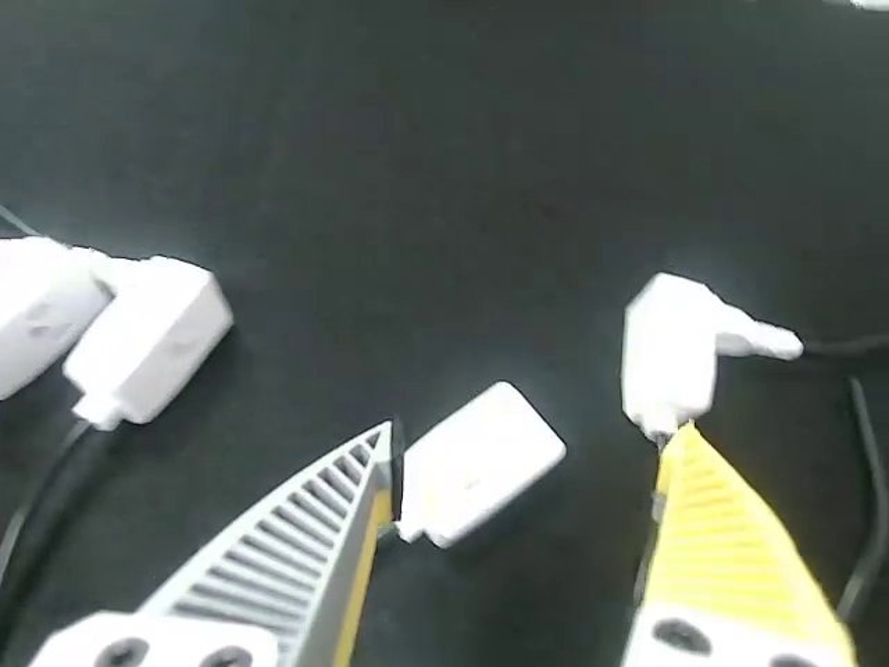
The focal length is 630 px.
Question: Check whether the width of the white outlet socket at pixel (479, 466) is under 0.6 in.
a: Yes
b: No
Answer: b

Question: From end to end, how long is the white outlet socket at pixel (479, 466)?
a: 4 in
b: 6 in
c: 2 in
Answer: c

